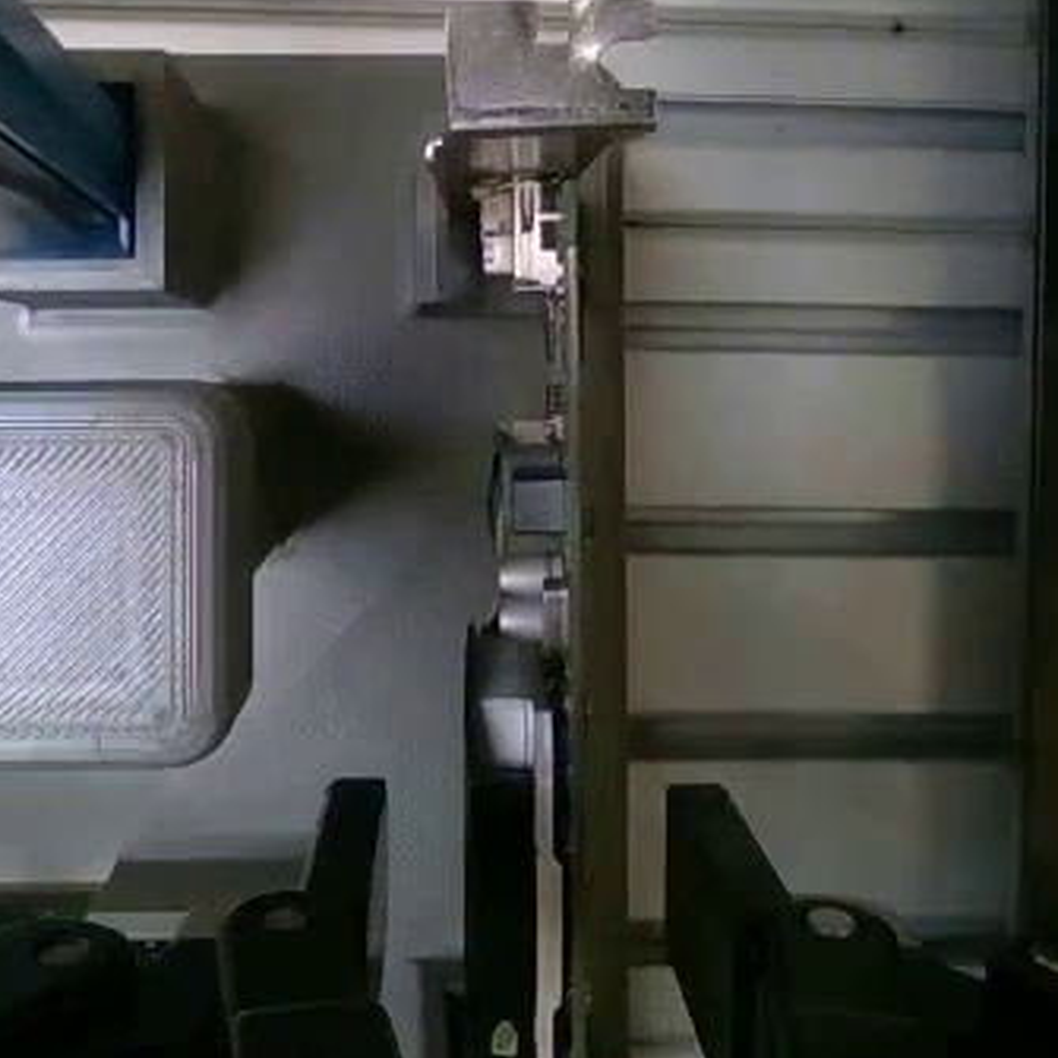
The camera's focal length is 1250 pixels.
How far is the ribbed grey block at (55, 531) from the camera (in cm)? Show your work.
Physical size ≈ 2.7 cm
Edge pixels: (55, 383), (55, 762)
Size in the image = 762 − 383 = 379 px
Depth = focal length × physical size / size in the image = 1250 × 2.7 / 379 = 8.9 cm
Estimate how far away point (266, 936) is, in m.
0.100
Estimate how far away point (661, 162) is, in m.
0.242
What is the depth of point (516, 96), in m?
0.113
